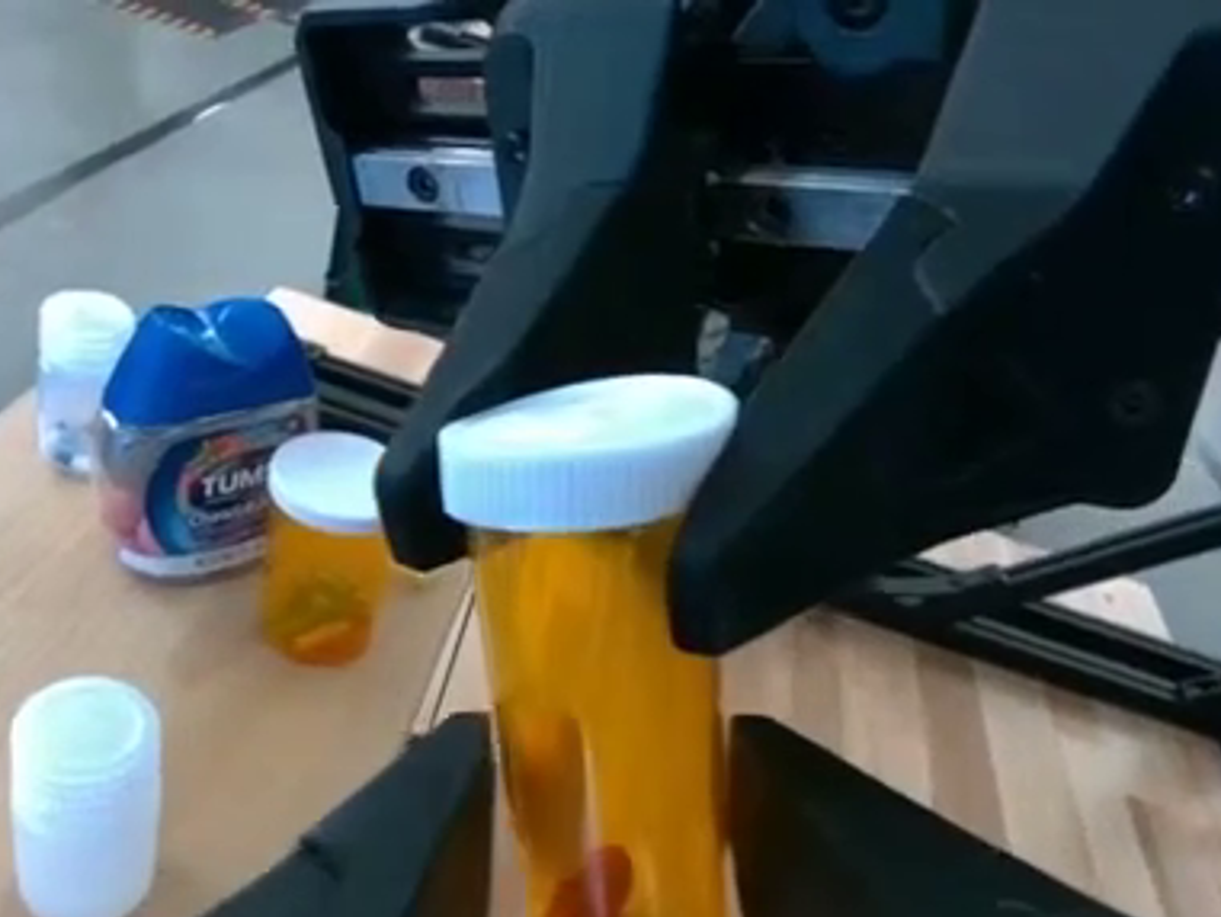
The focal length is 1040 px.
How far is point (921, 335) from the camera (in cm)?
11.0
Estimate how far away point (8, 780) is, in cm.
28.7
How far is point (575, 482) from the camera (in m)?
0.102
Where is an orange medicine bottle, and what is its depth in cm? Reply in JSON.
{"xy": [572, 466], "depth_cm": 10.2}
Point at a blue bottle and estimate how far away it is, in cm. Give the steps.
Position in the image: (209, 389)
Opposite edges: (206, 306), (206, 575)
Span in pixels = 575 − 306 = 269 px
Physical span ≈ 9.0 cm
Distance = focal length × physical span / span in pixels = 1040 × 9.0 / 269 = 34.8 cm
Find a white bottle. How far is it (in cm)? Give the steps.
Position in the image: (88, 319)
Opposite edges: (79, 476), (87, 293)
Span in pixels = √((87 − 79)² + (476 − 293)²) = 183 px
Physical span ≈ 6.7 cm
Distance = focal length × physical span / span in pixels = 1040 × 6.7 / 183 = 38.1 cm
